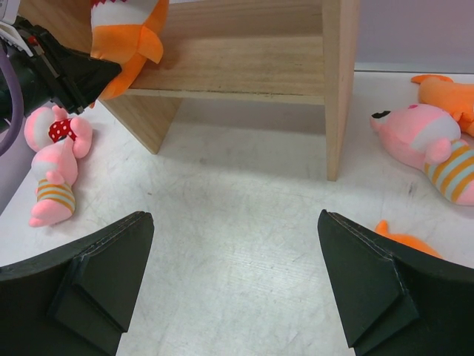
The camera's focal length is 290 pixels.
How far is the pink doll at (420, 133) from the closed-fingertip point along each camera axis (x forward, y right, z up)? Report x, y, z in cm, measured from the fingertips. (26.5, 26.8, 8.0)
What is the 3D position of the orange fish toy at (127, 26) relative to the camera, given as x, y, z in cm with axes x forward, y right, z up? (37.6, -14.0, 19.6)
